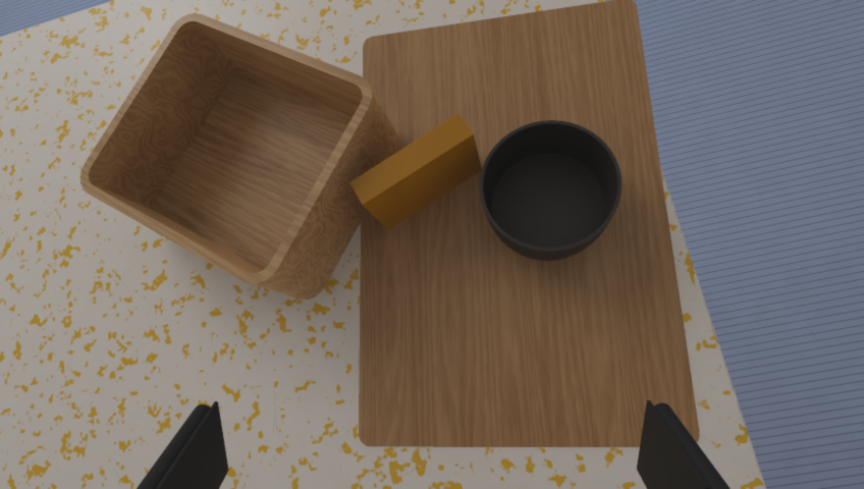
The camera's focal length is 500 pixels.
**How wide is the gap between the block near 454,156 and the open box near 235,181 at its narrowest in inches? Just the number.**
0.3

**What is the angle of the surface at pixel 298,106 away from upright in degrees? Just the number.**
90

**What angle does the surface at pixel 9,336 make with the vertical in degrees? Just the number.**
90

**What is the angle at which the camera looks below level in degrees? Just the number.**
72

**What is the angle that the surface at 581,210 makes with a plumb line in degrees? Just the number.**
90

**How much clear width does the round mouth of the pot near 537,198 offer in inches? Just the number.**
3.9

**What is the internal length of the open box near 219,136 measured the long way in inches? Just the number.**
7.7

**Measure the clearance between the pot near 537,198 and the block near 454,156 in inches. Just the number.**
0.5

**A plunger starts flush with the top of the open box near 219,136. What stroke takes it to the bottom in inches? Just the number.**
3.2

